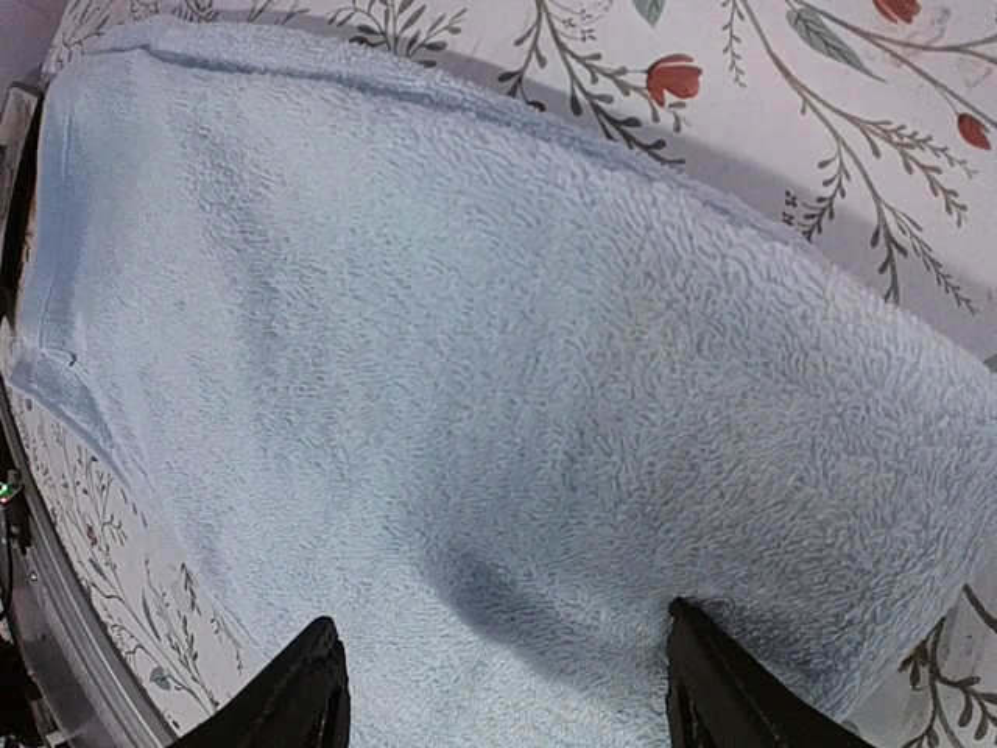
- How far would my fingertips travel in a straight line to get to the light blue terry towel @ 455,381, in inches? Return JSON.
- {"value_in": 2.1}
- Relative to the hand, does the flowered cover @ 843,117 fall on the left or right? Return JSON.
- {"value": "right"}
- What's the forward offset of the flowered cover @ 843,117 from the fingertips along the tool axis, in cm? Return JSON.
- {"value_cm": 2.8}
